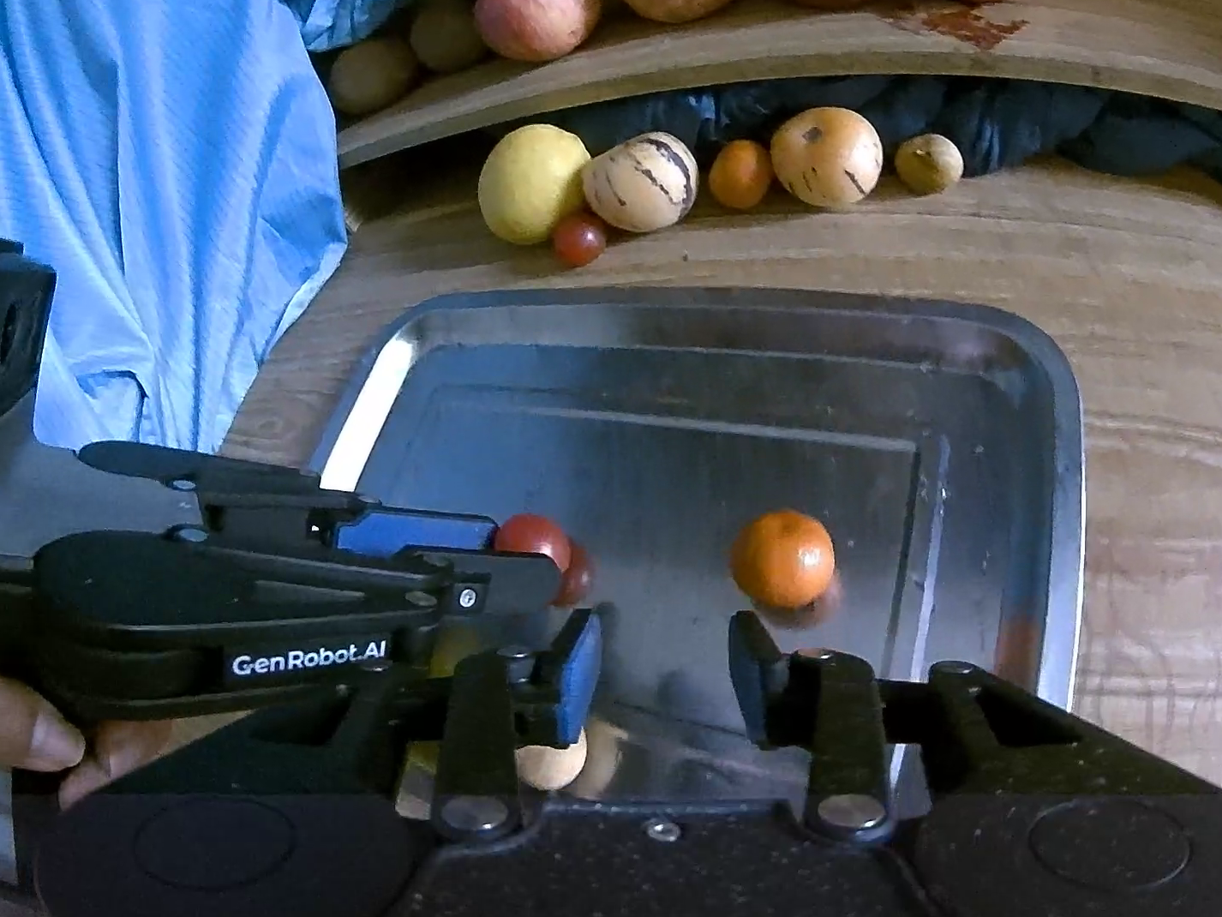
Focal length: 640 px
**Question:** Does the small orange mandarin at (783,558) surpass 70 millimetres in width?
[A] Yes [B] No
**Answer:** [B]

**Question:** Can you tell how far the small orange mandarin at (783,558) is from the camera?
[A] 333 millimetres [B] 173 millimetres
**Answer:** [B]

